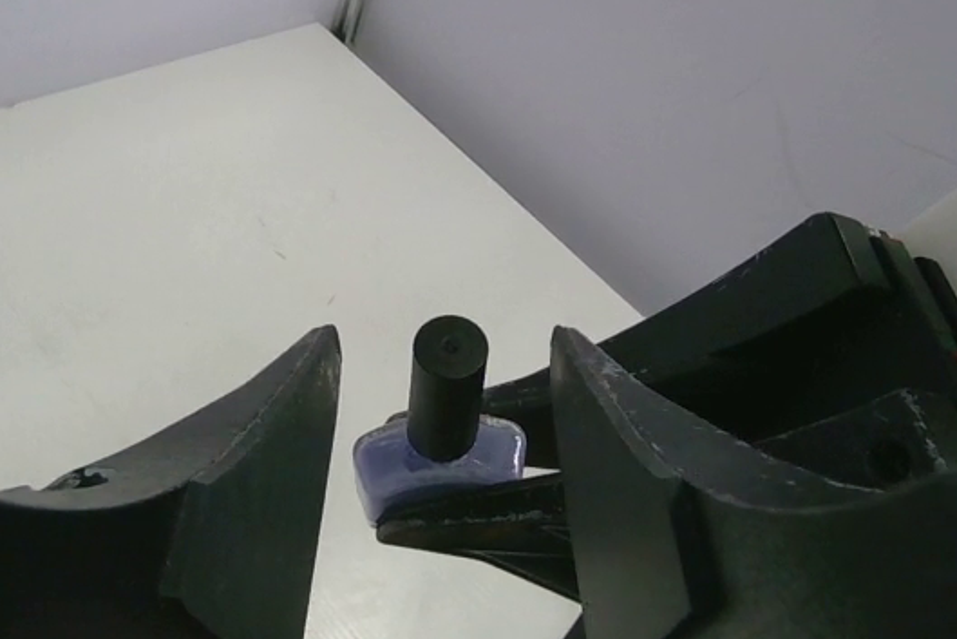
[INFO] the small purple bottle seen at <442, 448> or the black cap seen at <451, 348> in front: black cap
